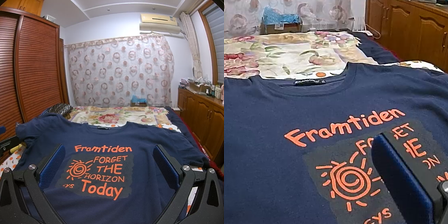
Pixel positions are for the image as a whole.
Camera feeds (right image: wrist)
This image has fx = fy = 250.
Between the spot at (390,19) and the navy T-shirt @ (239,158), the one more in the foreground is the navy T-shirt @ (239,158).
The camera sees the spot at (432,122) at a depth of 37.8 cm.
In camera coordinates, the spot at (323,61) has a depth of 123.5 cm.
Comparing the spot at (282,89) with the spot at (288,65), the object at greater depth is the spot at (288,65).
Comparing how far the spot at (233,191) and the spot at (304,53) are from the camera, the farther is the spot at (304,53).
